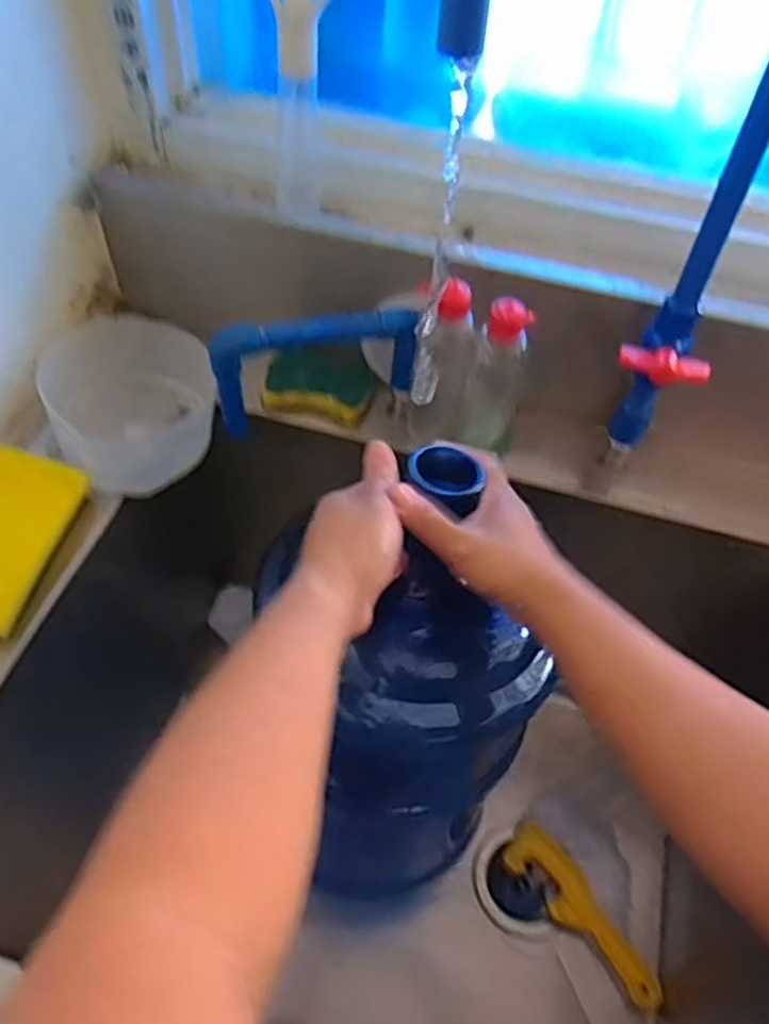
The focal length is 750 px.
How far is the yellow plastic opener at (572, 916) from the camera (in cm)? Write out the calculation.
Edge pixels: (512, 833), (662, 1003)
Actual size ≈ 24.2 cm
Size in the image = √((662 - 512)² + (1003 - 833)²) = 227 px
Distance from the camera = focal length · actual size / size in the image = 750 · 24.2 / 227 = 80.0 cm
